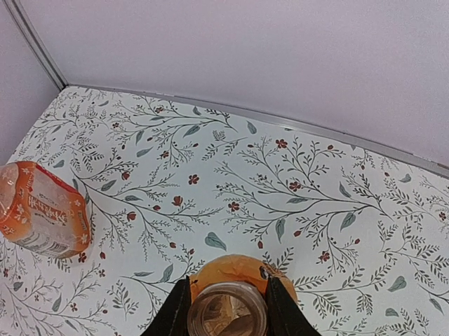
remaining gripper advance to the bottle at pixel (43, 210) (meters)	0.12
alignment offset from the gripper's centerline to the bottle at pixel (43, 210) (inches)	left 9; down 2
